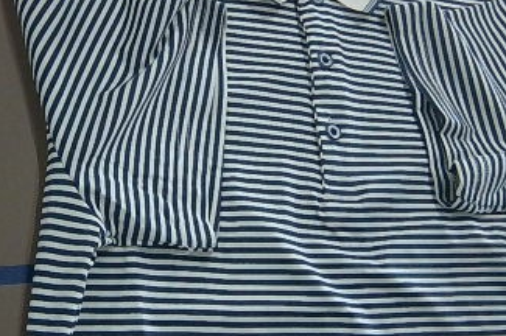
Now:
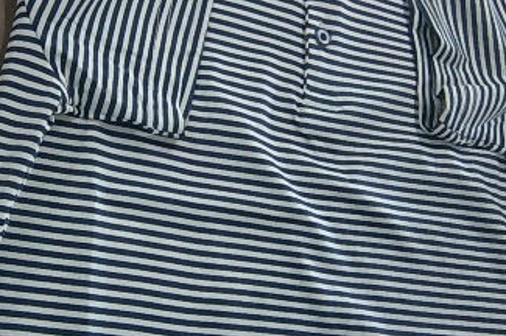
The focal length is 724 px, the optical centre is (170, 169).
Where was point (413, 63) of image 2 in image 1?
[422, 141]
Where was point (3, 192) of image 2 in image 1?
[59, 332]
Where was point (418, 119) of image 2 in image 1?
[435, 195]
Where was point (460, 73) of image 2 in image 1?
[468, 145]
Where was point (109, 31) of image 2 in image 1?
[135, 161]
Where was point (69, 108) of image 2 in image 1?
[108, 240]
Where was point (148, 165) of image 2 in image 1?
[188, 281]
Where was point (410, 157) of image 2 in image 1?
[433, 234]
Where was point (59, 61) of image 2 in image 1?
[94, 198]
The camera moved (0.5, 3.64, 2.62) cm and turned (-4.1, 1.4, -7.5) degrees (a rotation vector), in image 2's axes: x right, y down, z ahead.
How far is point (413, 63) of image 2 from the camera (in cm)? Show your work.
In image 1: (422, 141)
Lens distortion: small
With the camera's turn undone = (422, 141) rotated by (4.1, -1.4, 7.5) degrees = (408, 121)
Parallax in y = 121 − 63 = 58 px
Pixels from centre = 121 − 169 = -48 px
Depth = (focal length × move down − pixels from centre × move ahead) / parallax = (724 × 3.64 − (-48) × 2.62) / 58 = (2635.36 − (-125.76)) / 58 = 2761.12 / 58 = 47.6 cm
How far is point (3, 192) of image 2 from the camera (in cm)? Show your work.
In image 1: (59, 332)
Lens distortion: small
With the camera's turn undone = (59, 332) rotated by (4.1, -1.4, 7.5) degrees = (26, 262)
Parallax in y = 262 − 192 = 70 px
Pixels from centre = 262 − 169 = 93 px
Depth = (focal length × move down − pixels from centre × move ahead) / parallax = (724 × 3.64 − 93 × 2.62) / 70 = (2635.36 − 243.66) / 70 = 2391.7 / 70 = 34.2 cm
